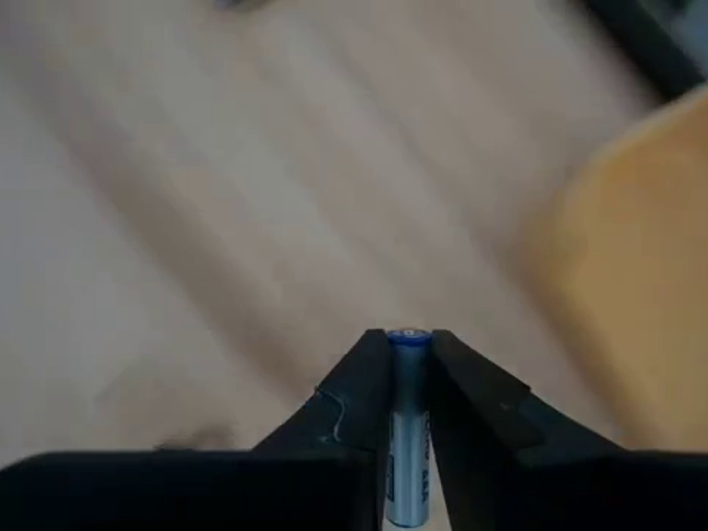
Figure out the depth difference between the point at (587, 211) and the closer slim blue-and-silver battery at (409, 421)
Roughly is fine.
approx. 0.16 meters
Give the 3D distance separating the slim blue-and-silver battery at (409, 421) and the yellow tray at (707, 251). Roughly is fine.
approx. 0.25 meters
Quick one: depth of the yellow tray at (707, 251)? Roughly is fine.
approx. 0.26 meters
How distant is the point at (199, 422) from the point at (30, 425)? Roughly is fine.
approx. 0.08 meters
Checking: how far is the point at (30, 425) from my camera right now? Roughly is fine.
approx. 0.24 meters
How far does the camera sit from the point at (185, 334)? Roughly is fine.
approx. 0.25 meters
Give the depth of the point at (199, 422) relative to the camera. Roughly is fine.
approx. 0.24 meters
Distance from camera to the point at (534, 152): does it exceed 0.5 meters?
no
